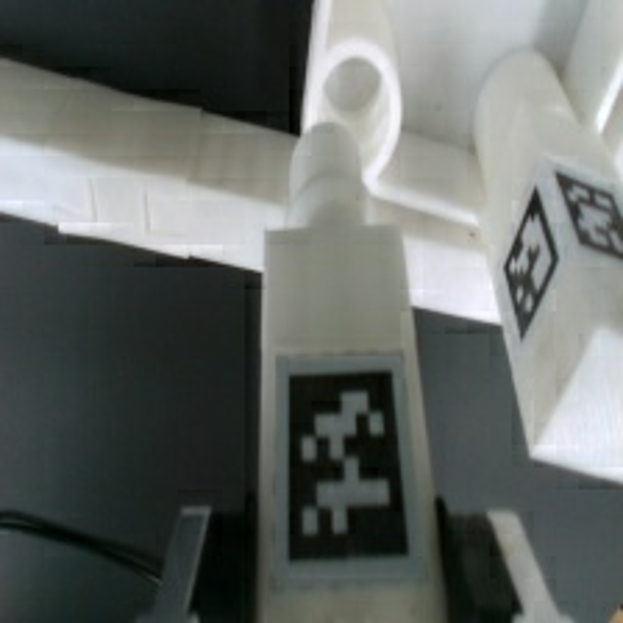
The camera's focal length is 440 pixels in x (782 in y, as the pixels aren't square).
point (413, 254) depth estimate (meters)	0.181
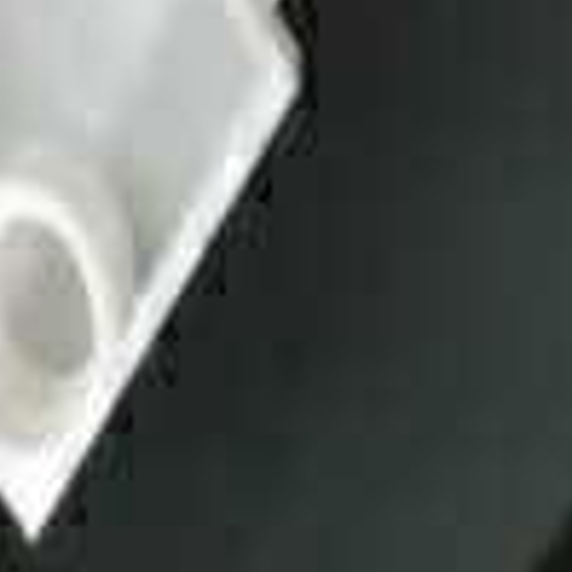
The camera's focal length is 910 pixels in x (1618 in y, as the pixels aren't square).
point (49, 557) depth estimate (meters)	0.206
